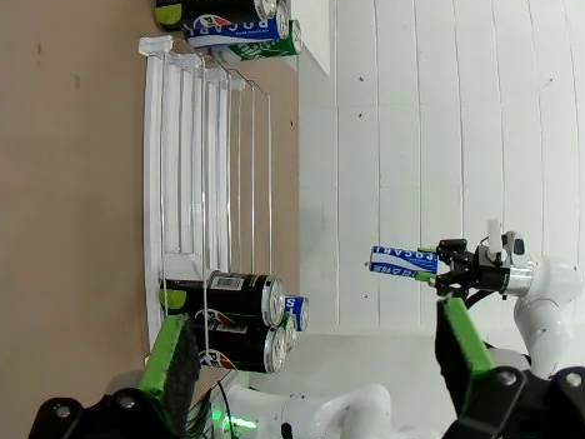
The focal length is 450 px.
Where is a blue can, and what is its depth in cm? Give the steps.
Pixel: (393, 262)
Endpoints: (370, 258), (438, 267)
Span in pixels = √((438 − 370)² + (267 − 258)²) = 69 px
Physical span ≈ 13.2 cm
Distance from the camera = focal length × physical span ÷ span in pixels = 450 × 13.2 ÷ 69 = 86.1 cm
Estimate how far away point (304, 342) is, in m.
2.14
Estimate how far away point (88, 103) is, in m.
0.38
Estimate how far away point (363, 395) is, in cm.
98.1
